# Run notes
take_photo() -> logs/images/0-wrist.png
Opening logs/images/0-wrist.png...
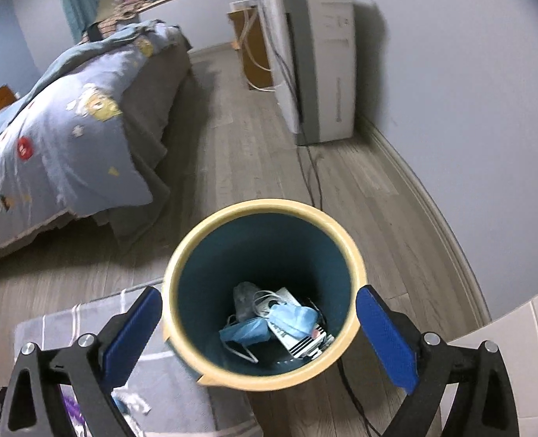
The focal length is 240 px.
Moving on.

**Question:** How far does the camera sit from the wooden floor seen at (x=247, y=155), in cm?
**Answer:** 86.2

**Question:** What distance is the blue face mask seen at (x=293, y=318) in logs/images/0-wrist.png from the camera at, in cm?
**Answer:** 38.0

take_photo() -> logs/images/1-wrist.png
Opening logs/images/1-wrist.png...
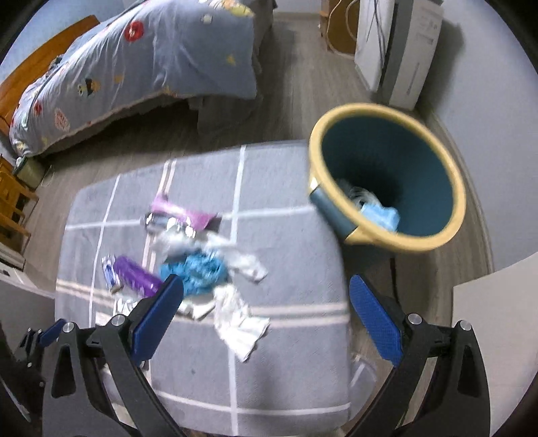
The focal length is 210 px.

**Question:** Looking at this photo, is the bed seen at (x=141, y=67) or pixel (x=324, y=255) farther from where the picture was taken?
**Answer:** bed seen at (x=141, y=67)

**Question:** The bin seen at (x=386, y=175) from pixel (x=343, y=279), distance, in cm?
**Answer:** 29.0

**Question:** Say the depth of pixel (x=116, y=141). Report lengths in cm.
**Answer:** 74.2

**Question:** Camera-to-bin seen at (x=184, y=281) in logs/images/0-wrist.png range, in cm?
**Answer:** 31.7

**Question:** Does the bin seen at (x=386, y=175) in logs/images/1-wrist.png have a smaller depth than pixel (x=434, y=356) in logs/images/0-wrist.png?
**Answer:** No

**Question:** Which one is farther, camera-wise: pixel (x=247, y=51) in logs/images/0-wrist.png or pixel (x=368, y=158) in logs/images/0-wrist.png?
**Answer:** pixel (x=247, y=51) in logs/images/0-wrist.png

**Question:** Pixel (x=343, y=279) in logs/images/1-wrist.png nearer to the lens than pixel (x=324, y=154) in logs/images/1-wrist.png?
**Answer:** Yes

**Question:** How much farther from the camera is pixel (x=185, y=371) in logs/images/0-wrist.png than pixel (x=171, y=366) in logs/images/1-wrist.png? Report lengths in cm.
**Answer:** 6.0

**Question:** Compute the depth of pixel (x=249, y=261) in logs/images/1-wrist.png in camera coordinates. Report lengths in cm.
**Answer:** 22.4

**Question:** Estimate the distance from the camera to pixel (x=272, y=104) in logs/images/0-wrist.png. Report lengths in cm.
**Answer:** 110.4

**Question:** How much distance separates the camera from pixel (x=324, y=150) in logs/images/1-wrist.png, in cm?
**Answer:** 28.9

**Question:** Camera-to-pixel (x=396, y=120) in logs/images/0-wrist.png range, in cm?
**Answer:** 60.5

